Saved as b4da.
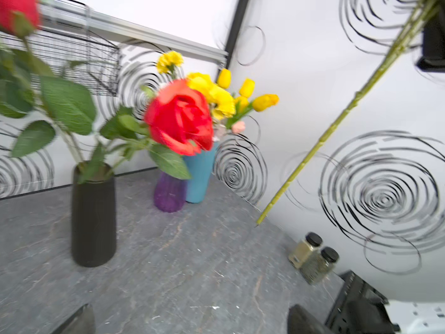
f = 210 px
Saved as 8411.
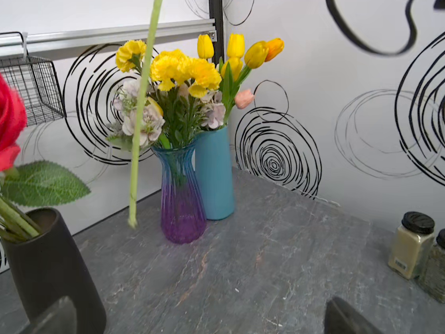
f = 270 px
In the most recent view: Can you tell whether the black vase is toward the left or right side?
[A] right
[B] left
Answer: B
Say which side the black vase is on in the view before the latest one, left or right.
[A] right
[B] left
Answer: B
